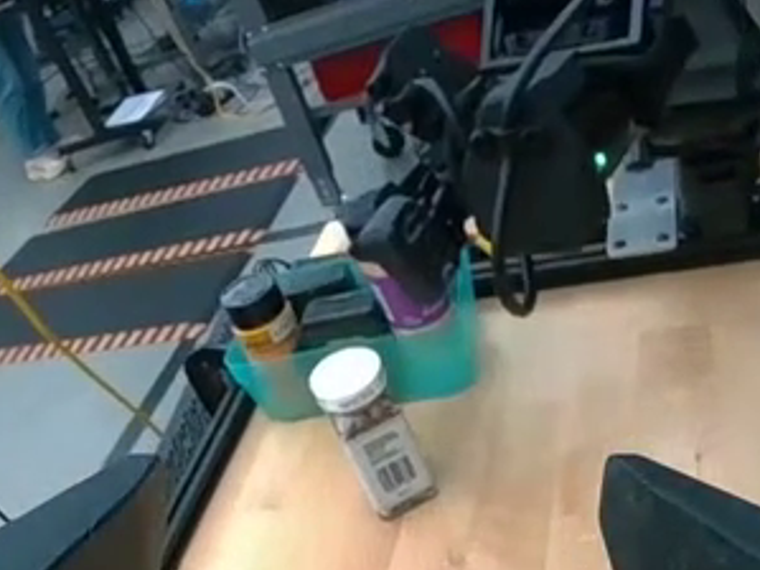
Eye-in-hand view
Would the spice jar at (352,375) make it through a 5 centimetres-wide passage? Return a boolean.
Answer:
true
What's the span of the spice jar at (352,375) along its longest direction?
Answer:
approx. 11.0 centimetres
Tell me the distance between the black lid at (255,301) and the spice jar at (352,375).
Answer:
approx. 13.7 centimetres
